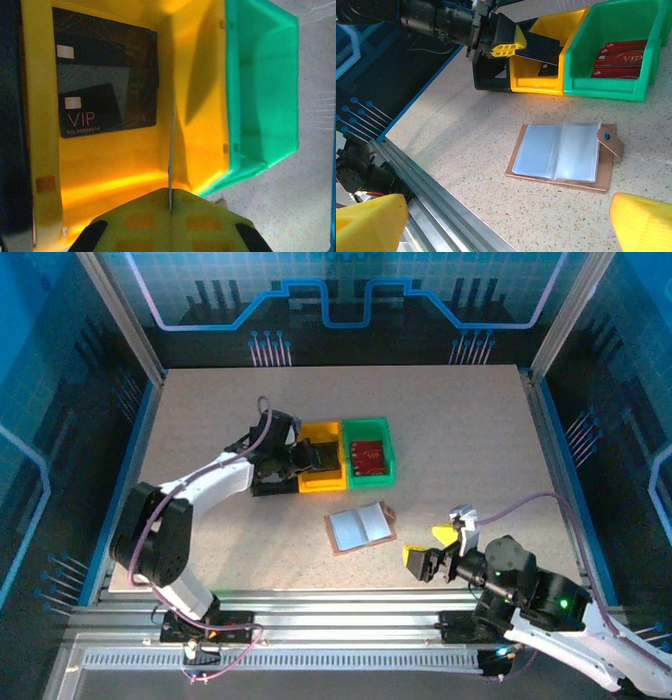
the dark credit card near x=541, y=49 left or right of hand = right
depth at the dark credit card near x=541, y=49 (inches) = 14.7
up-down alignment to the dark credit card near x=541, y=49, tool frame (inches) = up by 1.4
